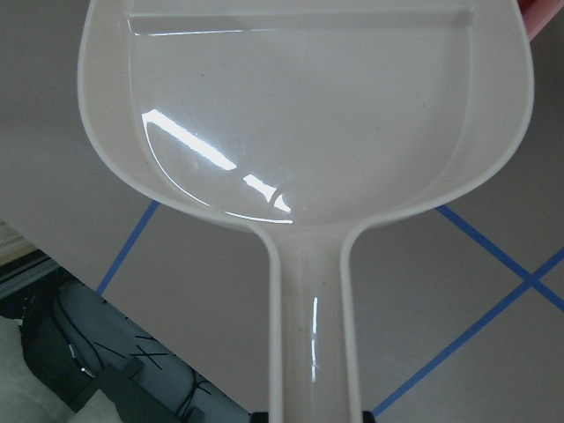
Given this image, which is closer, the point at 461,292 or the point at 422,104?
the point at 422,104

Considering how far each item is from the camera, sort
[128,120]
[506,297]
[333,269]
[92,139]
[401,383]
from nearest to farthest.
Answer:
[333,269], [92,139], [128,120], [506,297], [401,383]

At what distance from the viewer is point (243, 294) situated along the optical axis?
537mm

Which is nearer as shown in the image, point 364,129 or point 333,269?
point 333,269

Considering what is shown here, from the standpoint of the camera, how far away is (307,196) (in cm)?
20.5

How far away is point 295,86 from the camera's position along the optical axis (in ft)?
0.718

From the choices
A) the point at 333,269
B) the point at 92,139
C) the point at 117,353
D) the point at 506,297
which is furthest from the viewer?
the point at 117,353

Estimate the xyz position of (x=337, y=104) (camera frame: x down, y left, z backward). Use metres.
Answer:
(-0.058, -0.029, -0.217)

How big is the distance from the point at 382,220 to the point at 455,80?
4.53 inches

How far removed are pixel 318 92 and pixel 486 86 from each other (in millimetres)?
84

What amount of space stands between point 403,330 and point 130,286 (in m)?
0.366

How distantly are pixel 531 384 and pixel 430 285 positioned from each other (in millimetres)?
173

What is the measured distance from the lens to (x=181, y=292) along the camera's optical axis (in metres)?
0.556

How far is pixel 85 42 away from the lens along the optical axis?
18.8 centimetres

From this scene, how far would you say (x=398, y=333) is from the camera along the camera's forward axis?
1.645 ft

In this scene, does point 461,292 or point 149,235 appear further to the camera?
point 149,235

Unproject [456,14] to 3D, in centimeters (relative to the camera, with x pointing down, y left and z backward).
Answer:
(-10.8, -9.4, -22.1)

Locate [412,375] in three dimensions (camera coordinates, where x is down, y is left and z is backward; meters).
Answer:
(0.203, -0.163, -0.514)

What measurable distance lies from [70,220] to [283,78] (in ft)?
1.492

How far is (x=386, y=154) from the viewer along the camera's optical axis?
21.1 centimetres

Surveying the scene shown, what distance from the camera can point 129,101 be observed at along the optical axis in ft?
0.701

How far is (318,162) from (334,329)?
3.85 inches

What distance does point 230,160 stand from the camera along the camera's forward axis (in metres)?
0.212
